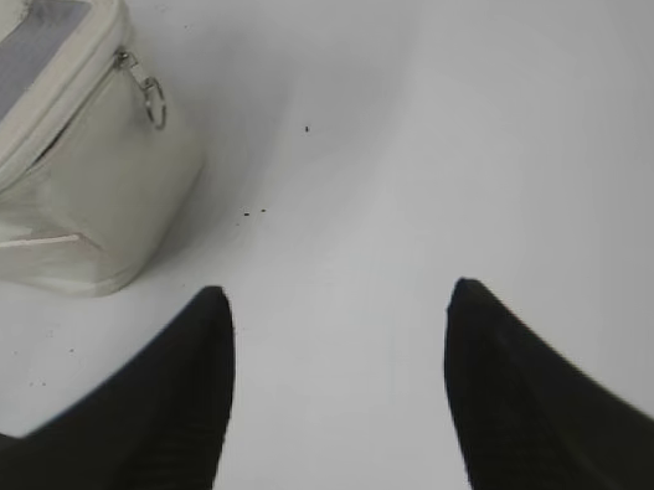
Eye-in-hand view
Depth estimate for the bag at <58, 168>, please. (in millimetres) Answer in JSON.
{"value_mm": 292}
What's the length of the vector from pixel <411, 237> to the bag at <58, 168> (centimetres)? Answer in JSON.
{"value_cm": 19}
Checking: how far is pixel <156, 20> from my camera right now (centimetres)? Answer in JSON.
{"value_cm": 46}
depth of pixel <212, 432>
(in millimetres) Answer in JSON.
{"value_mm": 107}
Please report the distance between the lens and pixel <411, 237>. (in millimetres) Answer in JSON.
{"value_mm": 362}
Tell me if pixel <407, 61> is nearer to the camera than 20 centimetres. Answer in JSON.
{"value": false}
